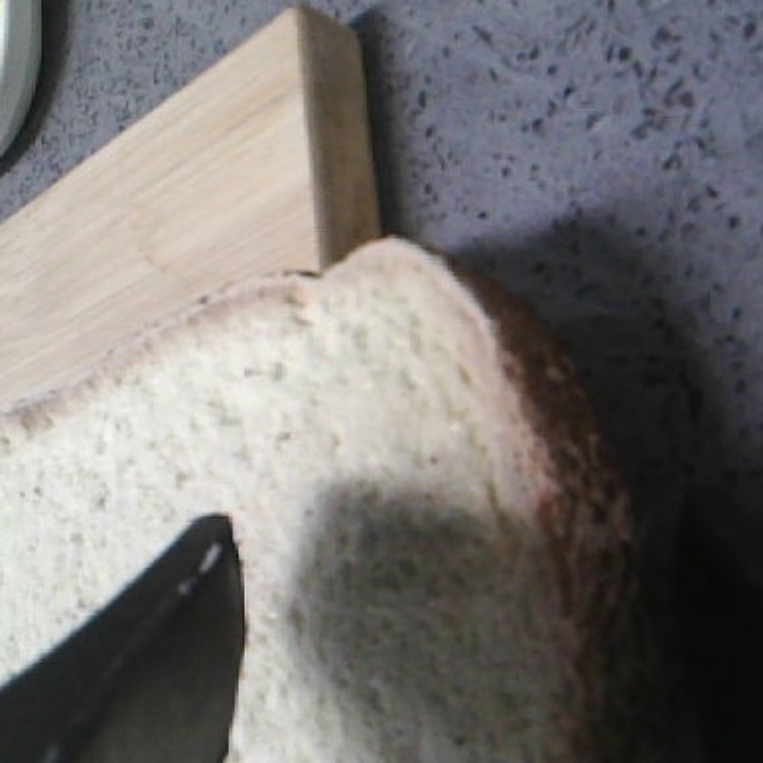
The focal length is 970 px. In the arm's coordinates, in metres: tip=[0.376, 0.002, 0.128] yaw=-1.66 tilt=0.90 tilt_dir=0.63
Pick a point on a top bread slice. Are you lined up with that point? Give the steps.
Top bread slice: at (385, 422)
Spot straight below the gripper: (472, 577)
Offset right in the image ≈ -0.012 m
Offset up in the image ≈ 0.019 m
Image right, in the arm's axes = (cos(yaw), sin(yaw)) = (cos(-1.66), sin(-1.66)) = (-0.089, -0.996)
Image up, in the arm's axes = (-sin(yaw), cos(yaw)) = (0.996, -0.089)
Move = offset right × image right + offset up × image up = -0.012 × (-0.089, -0.996) + 0.019 × (0.996, -0.089) = (0.020, 0.010) m
Target = tip + move = (0.376, 0.002) + (0.020, 0.010) = (0.396, 0.012) m
Distance to move = √(0.020² + 0.010²) = 0.022 m
Lined up (within 0.02 m)? 0.022 ≥ 0.02, so no
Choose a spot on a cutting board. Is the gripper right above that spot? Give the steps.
Cutting board: at (245, 176)
Spot straight below the gripper: (472, 577)
Offset right in the image ≈ -0.065 m
Offset up in the image ≈ 0.076 m
Image right, in the arm's axes = (cos(yaw), sin(yaw)) = (cos(-1.66), sin(-1.66)) = (-0.089, -0.996)
Image up, in the arm's axes = (-sin(yaw), cos(yaw)) = (0.996, -0.089)
Move = offset right × image right + offset up × image up = -0.065 × (-0.089, -0.996) + 0.076 × (0.996, -0.089) = (0.081, 0.058) m
Target = tip + move = (0.376, 0.002) + (0.081, 0.058) = (0.457, 0.060) m
Distance to move = √(0.081² + 0.058²) = 0.100 m
Lined up (within 0.02 m)? 0.100 ≥ 0.02, so no
